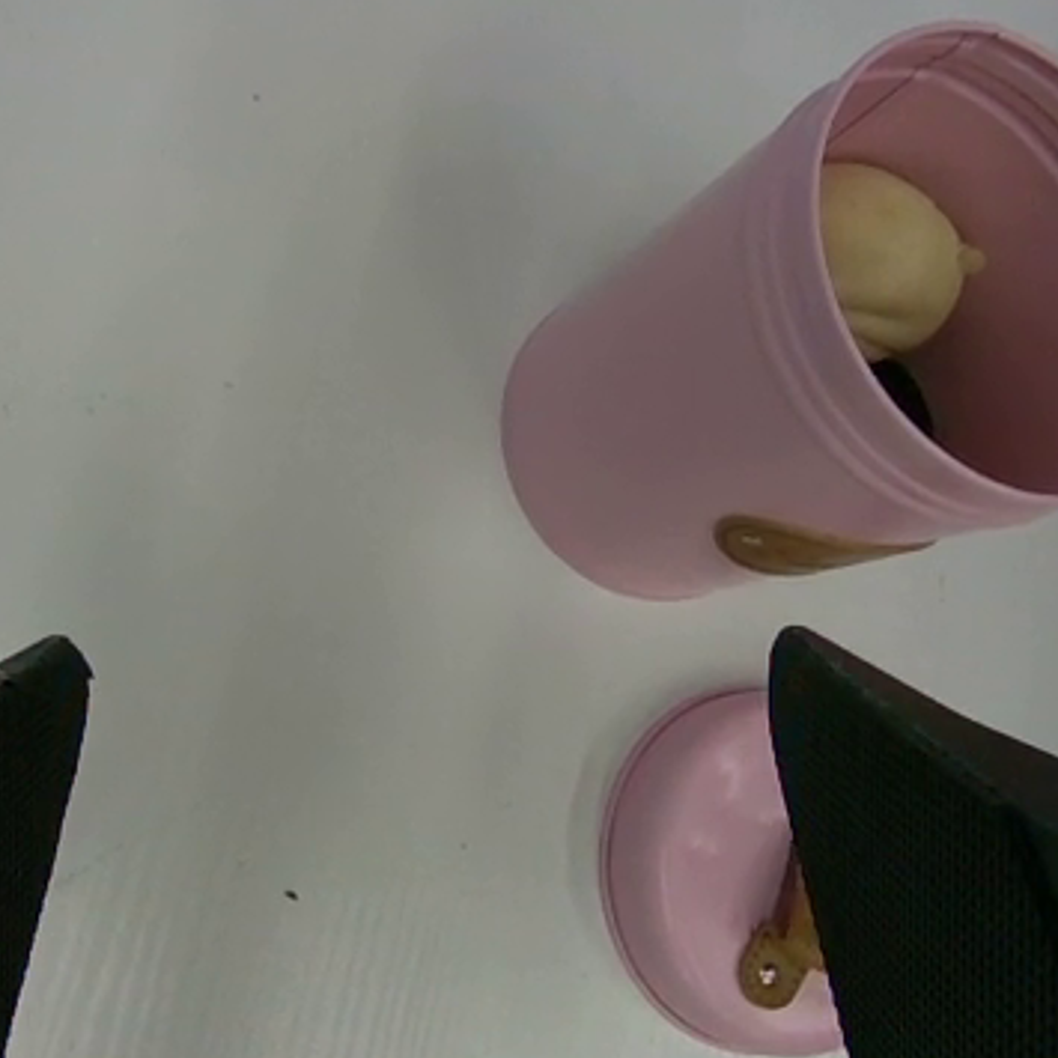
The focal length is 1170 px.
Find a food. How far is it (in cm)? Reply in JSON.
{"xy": [895, 272], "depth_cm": 29.0}
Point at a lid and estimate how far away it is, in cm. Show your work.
Location: (695, 898)
Edges: (667, 719), (740, 1054)
Apparent size = sqrt((740 - 667)^2 + (1054 - 719)^2) = 343 px
Actual size: about 9.7 cm
Distance = focal length * actual size / apparent size = 1170 * 9.7 / 343 = 33.1 cm
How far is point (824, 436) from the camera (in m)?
0.237
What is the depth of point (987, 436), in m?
0.301
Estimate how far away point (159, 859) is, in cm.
31.1
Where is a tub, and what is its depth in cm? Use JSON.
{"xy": [770, 451], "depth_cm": 25.3}
